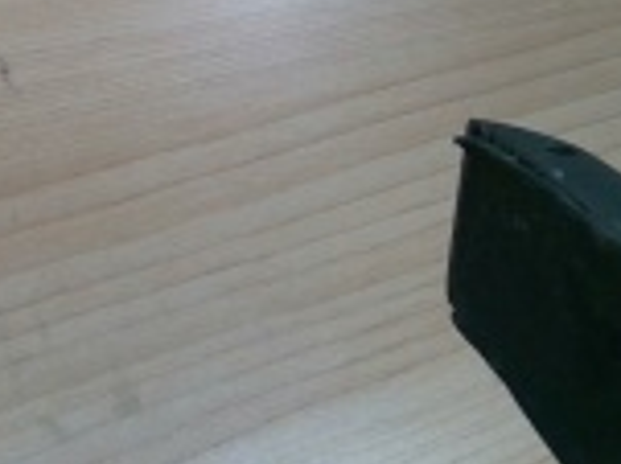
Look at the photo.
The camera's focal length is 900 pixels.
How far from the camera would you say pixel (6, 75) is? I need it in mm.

approx. 232 mm

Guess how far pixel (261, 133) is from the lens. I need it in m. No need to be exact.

approx. 0.24 m

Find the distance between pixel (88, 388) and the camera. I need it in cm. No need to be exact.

approx. 19 cm

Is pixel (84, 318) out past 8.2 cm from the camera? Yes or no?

yes

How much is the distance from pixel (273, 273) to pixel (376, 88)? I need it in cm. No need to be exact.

approx. 7 cm

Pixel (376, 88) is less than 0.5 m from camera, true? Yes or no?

yes

